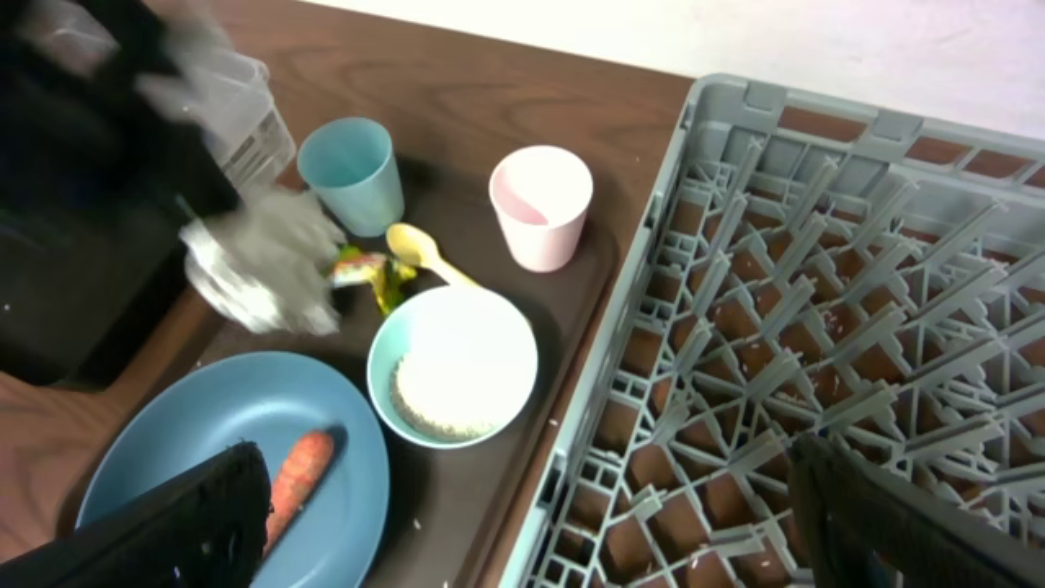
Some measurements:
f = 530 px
<question>Do you know how wide the bowl located at [454, 342] is?
a: 12.0 cm
b: 22.3 cm</question>
<answer>a</answer>
